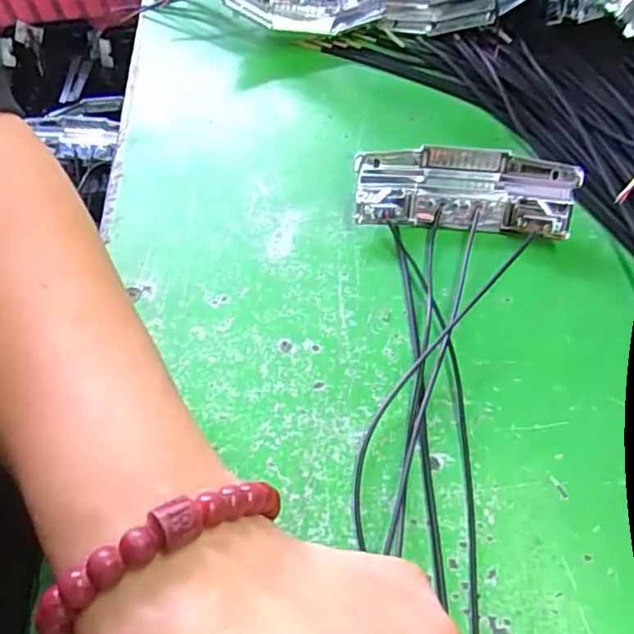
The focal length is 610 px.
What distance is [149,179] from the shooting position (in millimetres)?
331

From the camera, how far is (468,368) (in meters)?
0.25

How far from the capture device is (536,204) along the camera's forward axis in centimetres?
27.4

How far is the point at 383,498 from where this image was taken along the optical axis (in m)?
0.22

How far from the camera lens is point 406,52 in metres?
0.38

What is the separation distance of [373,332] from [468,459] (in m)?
0.07

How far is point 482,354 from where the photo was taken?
251mm

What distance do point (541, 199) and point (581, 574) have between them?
15.7 centimetres

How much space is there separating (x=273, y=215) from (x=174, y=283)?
0.06 m

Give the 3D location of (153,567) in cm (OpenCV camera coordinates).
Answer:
(-3.6, 5.5, 13.4)

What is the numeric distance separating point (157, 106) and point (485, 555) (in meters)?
0.30

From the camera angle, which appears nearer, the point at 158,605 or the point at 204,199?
the point at 158,605

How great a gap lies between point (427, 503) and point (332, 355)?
0.07 meters

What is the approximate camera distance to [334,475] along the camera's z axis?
8.85 inches

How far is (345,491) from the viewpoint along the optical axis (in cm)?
22.2

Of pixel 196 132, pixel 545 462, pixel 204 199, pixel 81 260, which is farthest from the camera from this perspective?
pixel 196 132

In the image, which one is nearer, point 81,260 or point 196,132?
point 81,260

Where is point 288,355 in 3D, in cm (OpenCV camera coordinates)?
(-1.2, 1.6, 25.6)

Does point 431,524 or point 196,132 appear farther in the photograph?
point 196,132

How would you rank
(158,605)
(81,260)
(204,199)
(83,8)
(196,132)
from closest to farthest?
1. (158,605)
2. (81,260)
3. (204,199)
4. (196,132)
5. (83,8)

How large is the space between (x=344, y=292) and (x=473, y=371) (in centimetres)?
6.7

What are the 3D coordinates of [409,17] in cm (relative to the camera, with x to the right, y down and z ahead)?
(5.8, -18.8, 38.3)

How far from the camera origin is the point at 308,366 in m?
0.25
